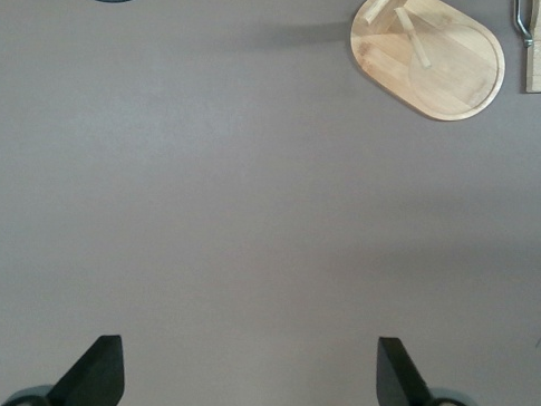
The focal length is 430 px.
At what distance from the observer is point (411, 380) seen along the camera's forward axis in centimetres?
11.9

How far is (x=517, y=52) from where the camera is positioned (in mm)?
578

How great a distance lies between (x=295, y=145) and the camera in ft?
2.02

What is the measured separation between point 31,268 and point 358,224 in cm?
50.3

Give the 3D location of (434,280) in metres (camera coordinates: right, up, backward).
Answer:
(0.238, -0.113, -0.624)

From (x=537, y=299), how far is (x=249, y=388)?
0.45 m

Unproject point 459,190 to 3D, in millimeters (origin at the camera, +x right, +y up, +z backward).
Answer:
(267, 18, -607)

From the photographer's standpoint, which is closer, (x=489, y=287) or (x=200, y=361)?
(x=489, y=287)

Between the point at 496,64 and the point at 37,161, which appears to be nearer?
the point at 496,64

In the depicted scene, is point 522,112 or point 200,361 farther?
point 200,361

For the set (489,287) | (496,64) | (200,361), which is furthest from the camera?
(200,361)

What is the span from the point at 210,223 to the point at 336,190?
190mm

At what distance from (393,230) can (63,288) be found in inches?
19.99

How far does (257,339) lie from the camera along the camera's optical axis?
2.151 feet

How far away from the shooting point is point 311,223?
628mm

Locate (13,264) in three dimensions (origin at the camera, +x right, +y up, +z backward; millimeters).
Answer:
(-397, -96, -672)

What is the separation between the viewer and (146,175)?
0.64 m

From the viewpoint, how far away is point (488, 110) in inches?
23.24

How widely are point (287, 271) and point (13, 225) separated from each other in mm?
424

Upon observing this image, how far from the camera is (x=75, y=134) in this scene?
0.64 m

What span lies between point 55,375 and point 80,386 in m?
0.68

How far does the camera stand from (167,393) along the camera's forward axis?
2.222 feet

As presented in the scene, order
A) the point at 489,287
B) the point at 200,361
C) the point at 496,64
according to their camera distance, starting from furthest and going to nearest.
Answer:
the point at 200,361, the point at 489,287, the point at 496,64
